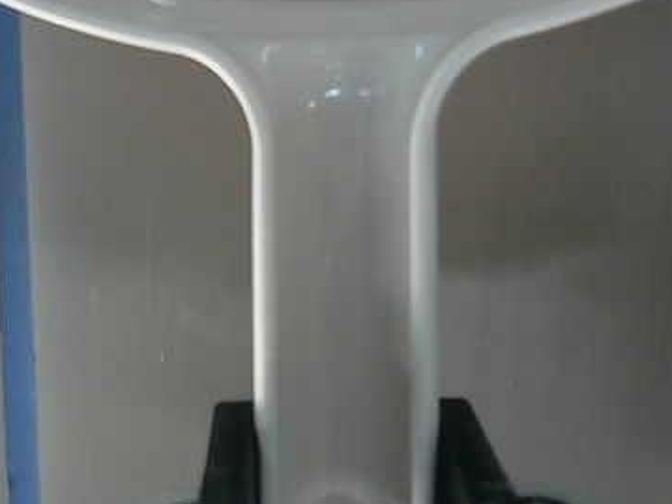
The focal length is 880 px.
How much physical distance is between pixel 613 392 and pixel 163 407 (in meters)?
0.12

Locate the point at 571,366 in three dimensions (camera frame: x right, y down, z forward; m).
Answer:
(0.060, 0.029, 0.227)

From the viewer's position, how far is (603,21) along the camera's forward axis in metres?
0.21

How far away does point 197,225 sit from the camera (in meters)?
0.23

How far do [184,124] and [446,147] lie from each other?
0.07m

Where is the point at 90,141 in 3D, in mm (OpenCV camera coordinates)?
(-64, -29, 226)

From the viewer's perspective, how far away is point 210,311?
0.764 feet

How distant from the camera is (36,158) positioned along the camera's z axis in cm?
22.8

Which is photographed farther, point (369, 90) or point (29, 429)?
point (29, 429)

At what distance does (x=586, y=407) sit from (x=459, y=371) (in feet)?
0.11

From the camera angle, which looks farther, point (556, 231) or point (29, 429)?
point (29, 429)

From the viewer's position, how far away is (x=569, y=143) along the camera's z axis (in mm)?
215

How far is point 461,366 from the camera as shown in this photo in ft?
0.75

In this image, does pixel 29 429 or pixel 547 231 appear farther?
pixel 29 429

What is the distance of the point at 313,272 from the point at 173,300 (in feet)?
0.30

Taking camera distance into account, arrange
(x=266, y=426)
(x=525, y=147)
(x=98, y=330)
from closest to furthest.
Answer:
(x=266, y=426) → (x=525, y=147) → (x=98, y=330)

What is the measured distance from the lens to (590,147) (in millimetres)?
215

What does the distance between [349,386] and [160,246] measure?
9.7cm

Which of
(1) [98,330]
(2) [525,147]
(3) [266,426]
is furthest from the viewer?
(1) [98,330]

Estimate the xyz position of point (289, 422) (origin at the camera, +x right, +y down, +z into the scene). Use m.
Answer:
(-0.008, 0.029, 0.150)

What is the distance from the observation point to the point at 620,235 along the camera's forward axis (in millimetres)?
219

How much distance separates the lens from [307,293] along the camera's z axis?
0.497 feet
